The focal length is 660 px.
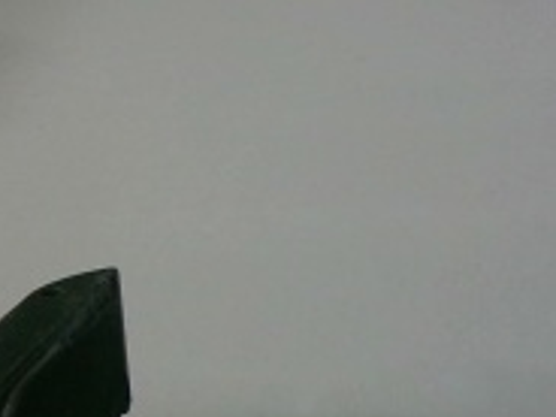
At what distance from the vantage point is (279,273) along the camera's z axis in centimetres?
19.2

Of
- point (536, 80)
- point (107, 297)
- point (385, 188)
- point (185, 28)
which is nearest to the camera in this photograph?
point (107, 297)

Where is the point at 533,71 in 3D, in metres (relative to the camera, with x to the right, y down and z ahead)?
(0.096, -0.051, 0.244)

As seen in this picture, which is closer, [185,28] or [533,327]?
[533,327]

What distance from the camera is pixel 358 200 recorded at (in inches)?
8.22

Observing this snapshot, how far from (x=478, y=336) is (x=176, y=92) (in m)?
0.169

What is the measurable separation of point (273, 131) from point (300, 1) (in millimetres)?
104

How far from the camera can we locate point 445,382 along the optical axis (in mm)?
154

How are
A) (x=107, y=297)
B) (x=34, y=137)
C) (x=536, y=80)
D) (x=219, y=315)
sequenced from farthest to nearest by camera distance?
(x=34, y=137)
(x=536, y=80)
(x=219, y=315)
(x=107, y=297)

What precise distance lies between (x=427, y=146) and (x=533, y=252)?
0.192ft

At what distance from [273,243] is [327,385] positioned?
5.5 cm

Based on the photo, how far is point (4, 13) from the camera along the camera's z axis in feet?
1.219

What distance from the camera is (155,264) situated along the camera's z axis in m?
0.205

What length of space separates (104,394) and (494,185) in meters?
0.151

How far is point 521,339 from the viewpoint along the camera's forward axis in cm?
15.9

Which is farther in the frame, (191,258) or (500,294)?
(191,258)

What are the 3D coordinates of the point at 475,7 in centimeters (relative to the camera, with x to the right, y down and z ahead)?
(8.6, -8.7, 28.6)

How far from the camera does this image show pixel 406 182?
8.30 inches

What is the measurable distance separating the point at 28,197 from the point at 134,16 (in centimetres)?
13.4

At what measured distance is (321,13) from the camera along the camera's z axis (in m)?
0.308

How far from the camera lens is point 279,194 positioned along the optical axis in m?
0.218

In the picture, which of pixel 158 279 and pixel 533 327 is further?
pixel 158 279

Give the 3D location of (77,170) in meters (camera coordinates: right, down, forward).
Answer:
(-0.073, -0.013, 0.249)
